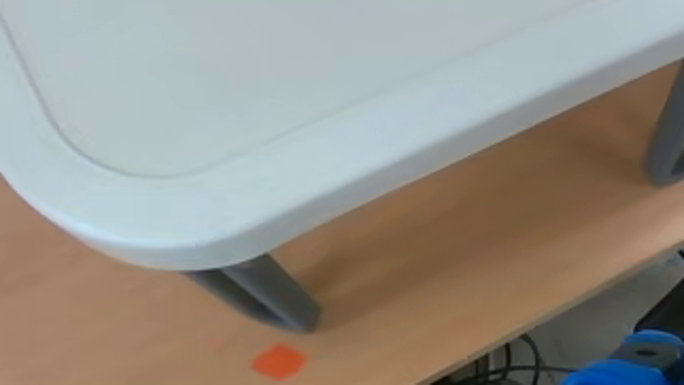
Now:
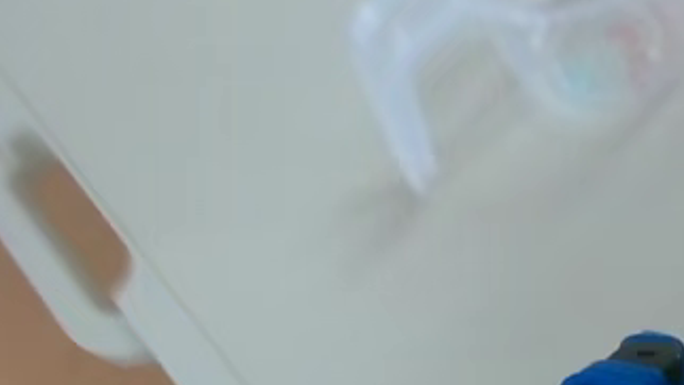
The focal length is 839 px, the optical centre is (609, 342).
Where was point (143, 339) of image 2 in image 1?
out of view
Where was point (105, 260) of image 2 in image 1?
out of view
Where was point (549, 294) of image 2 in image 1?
out of view
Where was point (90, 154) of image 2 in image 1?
out of view
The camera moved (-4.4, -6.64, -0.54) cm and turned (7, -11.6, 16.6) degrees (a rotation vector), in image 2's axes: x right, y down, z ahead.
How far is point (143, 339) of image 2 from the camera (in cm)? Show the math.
Same point in image 1: out of view, so can't triangulate
Depth ≈ 34.0 cm
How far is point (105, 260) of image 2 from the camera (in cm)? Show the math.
Same point in image 1: out of view, so can't triangulate
Depth ≈ 36.2 cm
